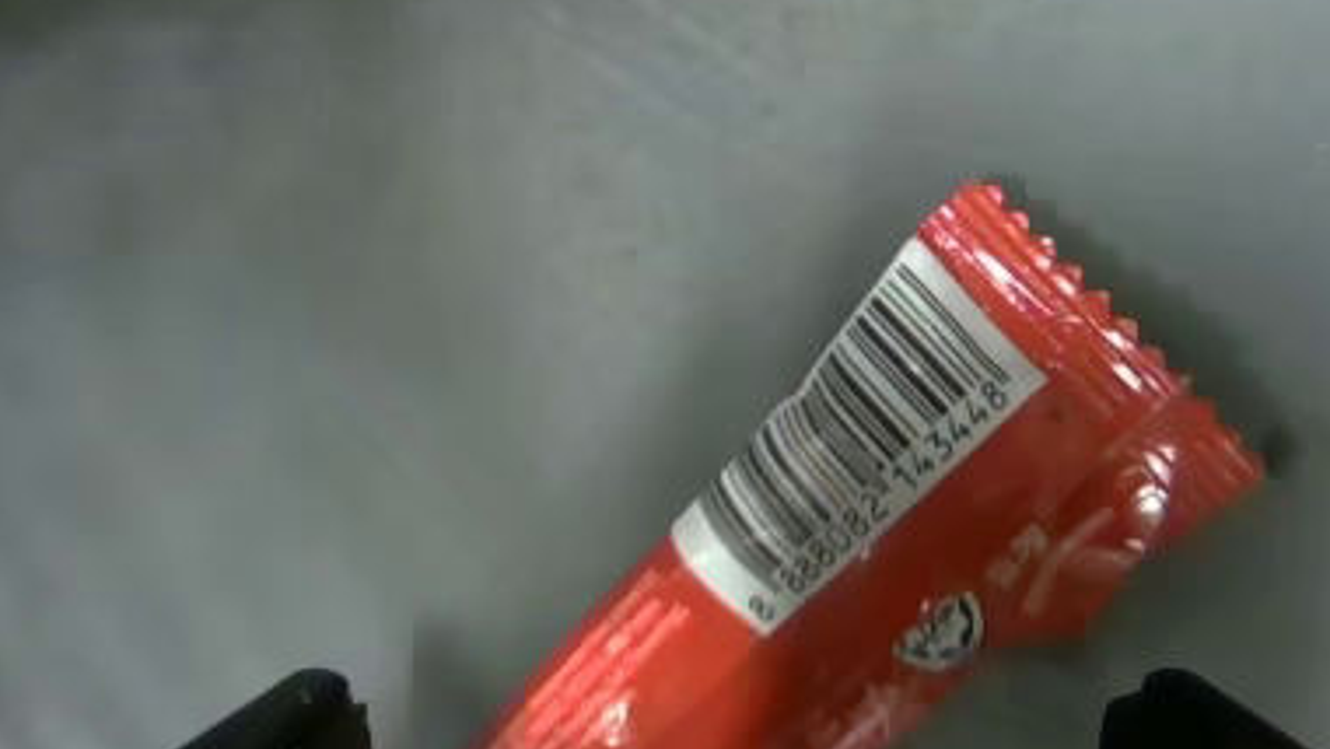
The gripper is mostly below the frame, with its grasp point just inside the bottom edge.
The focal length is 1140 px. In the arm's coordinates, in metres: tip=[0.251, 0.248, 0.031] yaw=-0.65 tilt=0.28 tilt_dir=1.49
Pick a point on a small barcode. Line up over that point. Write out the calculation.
Small barcode: at (915, 383)
Going straight down, the gripper lands at: (745, 709)
Offset right in the image ≈ 0.014 m
Offset up in the image ≈ 0.029 m
Image right, in the arm's axes = (cos(yaw), sin(yaw)) = (cos(-0.65), sin(-0.65)) = (0.796, -0.605)
Image up, in the arm's axes = (-sin(yaw), cos(yaw)) = (0.605, 0.796)
Move = offset right × image right + offset up × image up = 0.014 × (0.796, -0.605) + 0.029 × (0.605, 0.796) = (0.029, 0.015) m
Target = tip + move = (0.251, 0.248) + (0.029, 0.015) = (0.280, 0.263) m
Length of the move = √(0.029² + 0.015²) = 0.033 m
Lined up already (within 0.02 m)? 0.033 ≥ 0.02, so no
